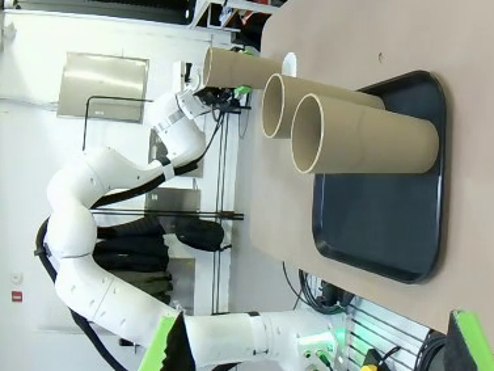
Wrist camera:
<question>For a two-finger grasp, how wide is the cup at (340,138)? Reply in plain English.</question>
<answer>Something like 71 mm.</answer>
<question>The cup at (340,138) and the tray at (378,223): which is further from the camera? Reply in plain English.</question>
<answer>The tray lies farther out.</answer>
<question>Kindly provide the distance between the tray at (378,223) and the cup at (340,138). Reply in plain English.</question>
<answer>~215 mm</answer>
